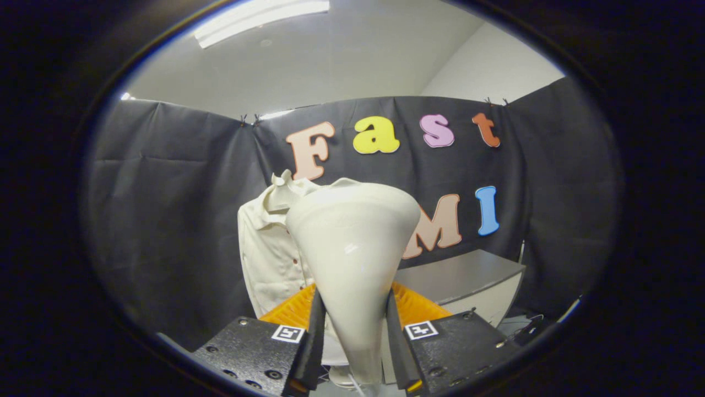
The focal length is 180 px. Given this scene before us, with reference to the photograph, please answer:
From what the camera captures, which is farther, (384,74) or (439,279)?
(384,74)

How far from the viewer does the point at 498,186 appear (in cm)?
76.7

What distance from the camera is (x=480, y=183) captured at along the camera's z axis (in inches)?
30.71

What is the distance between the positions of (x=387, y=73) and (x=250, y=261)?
91.63 inches

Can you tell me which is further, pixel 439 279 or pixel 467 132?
pixel 467 132

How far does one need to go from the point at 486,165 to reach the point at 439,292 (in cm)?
80.5

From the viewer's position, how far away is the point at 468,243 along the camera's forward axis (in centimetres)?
78.7

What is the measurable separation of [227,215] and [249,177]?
0.885ft

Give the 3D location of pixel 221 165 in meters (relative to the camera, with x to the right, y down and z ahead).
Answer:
(-0.668, -0.211, 0.661)

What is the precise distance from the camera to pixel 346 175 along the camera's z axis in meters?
0.83

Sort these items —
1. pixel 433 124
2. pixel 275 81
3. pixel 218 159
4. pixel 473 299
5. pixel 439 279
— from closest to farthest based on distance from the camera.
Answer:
1. pixel 473 299
2. pixel 439 279
3. pixel 218 159
4. pixel 433 124
5. pixel 275 81

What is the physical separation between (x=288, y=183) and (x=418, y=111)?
0.81m

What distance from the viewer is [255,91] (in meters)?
1.34

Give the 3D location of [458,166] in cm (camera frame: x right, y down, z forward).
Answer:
(51.9, -21.4, 79.1)

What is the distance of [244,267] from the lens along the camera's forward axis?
419mm

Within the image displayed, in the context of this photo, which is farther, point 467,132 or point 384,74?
point 384,74

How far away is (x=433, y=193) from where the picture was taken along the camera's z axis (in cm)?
80.3

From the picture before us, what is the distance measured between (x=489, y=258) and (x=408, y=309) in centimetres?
69.1

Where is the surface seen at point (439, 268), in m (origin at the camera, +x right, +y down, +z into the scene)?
(0.320, 0.293, 0.594)

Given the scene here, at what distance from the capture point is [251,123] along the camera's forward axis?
34.00 inches

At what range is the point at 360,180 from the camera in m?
0.83

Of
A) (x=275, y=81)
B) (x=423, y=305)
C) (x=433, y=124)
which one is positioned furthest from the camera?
(x=275, y=81)

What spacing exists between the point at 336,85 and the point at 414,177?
1.69 m
